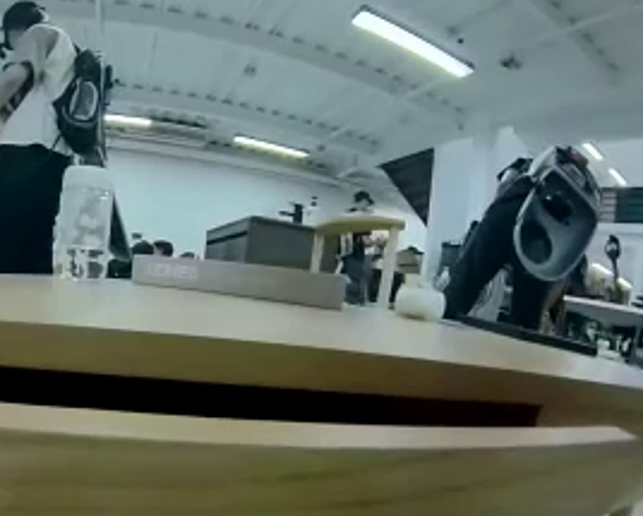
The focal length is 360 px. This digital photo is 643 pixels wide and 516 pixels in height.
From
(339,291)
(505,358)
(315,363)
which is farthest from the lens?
(339,291)

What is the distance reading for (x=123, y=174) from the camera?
5019 mm

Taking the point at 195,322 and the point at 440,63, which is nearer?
the point at 195,322

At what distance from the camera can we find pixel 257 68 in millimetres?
4166

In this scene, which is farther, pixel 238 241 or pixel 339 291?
pixel 238 241

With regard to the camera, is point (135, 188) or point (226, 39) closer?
point (226, 39)

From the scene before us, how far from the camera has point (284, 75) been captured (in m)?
4.319

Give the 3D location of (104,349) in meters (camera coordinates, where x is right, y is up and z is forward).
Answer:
(-0.064, -0.025, 0.093)

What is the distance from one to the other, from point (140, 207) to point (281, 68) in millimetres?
2752

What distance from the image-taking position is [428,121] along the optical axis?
4.992m

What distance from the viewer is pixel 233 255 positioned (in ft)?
5.699

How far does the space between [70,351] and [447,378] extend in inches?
5.42

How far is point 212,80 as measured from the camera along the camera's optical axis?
4.383 meters

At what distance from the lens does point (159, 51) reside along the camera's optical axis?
367.8 cm

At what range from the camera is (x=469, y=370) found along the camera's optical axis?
147 mm

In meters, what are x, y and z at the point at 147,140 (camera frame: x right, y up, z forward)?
(-2.516, 1.933, 5.268)

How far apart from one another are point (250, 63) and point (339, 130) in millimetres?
1880

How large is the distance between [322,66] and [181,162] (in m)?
2.690

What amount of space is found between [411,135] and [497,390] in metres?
5.767

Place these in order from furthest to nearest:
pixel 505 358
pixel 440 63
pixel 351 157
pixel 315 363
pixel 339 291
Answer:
pixel 351 157 > pixel 440 63 > pixel 339 291 > pixel 505 358 > pixel 315 363

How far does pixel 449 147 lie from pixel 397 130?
807 millimetres

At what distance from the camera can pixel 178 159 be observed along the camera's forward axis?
540.5 cm

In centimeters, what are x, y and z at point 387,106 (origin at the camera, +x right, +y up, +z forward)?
(87.2, 191.1, 485.7)
